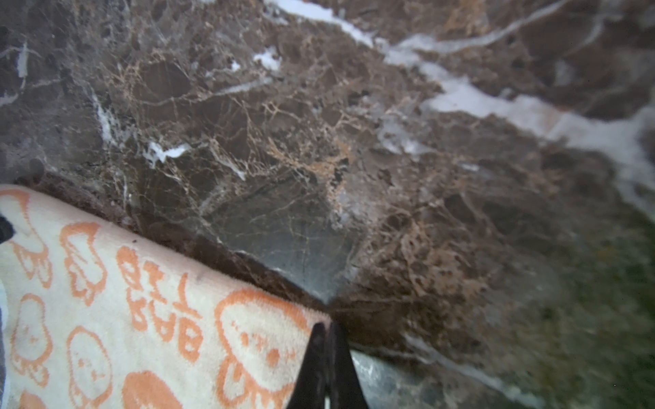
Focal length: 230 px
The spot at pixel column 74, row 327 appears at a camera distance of 6.0 in.
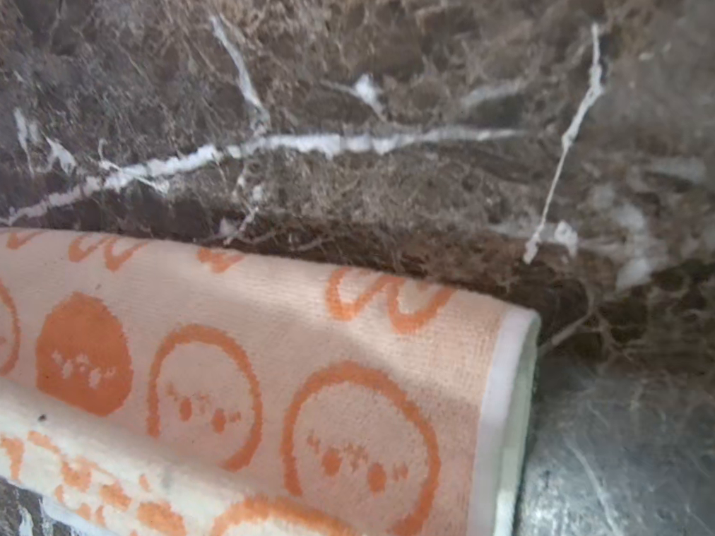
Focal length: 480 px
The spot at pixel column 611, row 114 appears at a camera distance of 4.4 in.
